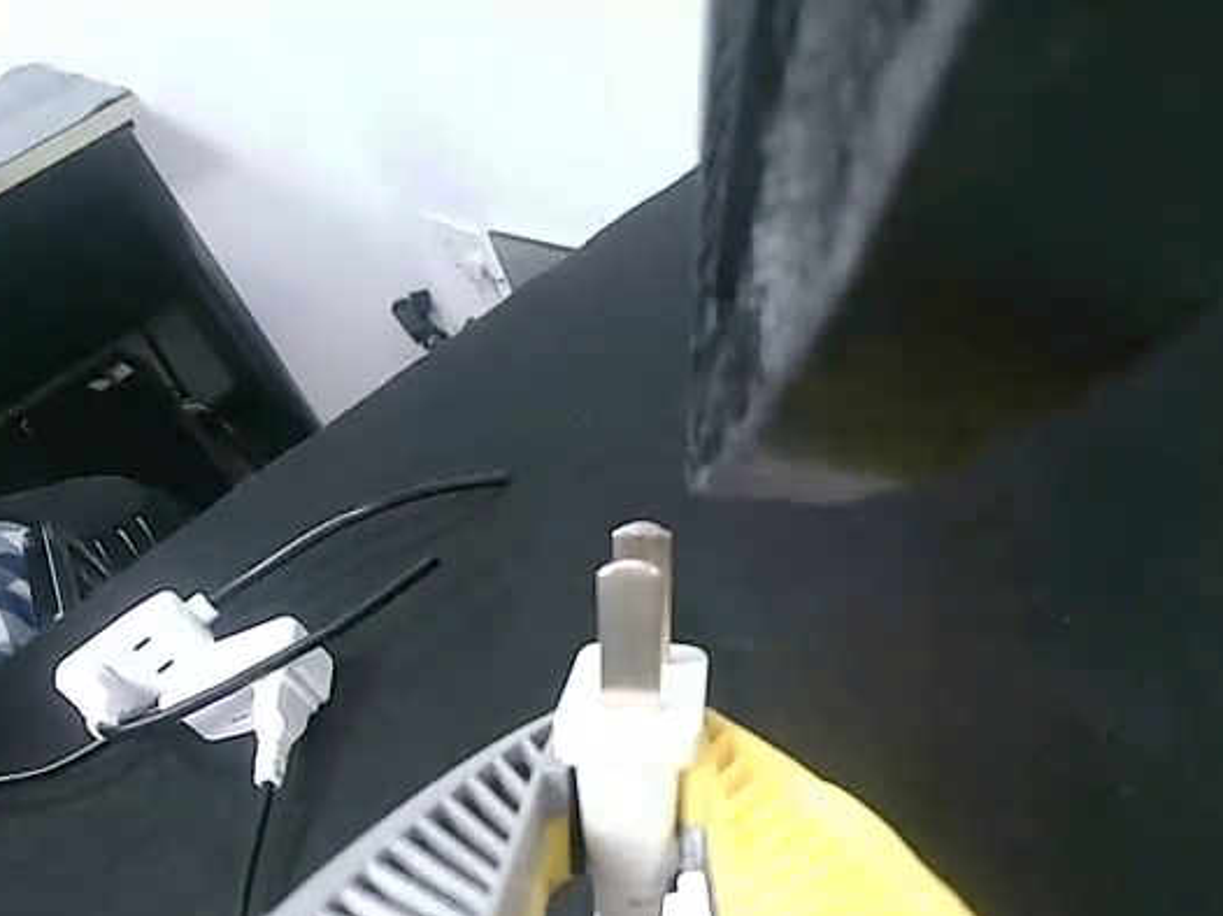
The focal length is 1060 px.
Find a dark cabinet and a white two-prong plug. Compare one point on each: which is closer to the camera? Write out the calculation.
Dark cabinet: pixel (75, 303), depth: about 126.8 cm
White two-prong plug: pixel (631, 710), depth: about 11.3 cm
Depths: 11.3 < 126.8
Closer to the camera: white two-prong plug
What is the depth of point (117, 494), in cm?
88.7
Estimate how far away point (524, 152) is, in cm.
112.8
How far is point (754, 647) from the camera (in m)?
0.33
